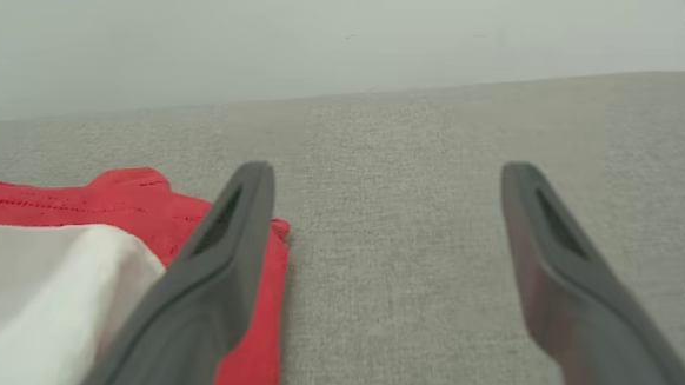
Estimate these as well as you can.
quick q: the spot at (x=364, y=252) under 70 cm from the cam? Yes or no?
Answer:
Yes.
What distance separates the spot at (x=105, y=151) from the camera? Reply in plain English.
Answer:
Roughly 39.2 cm.
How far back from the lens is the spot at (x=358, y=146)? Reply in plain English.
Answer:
Somewhere near 36.3 cm.
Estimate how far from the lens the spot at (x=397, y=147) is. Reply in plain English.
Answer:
The camera is 35.9 cm from the spot at (x=397, y=147).
